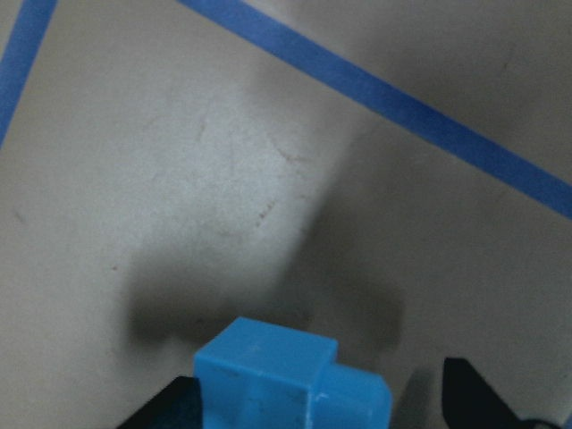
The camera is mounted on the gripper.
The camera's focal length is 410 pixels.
<question>For alignment with the blue block, what lateral step should the arm take?</question>
<answer>Left: 0.7 in.</answer>
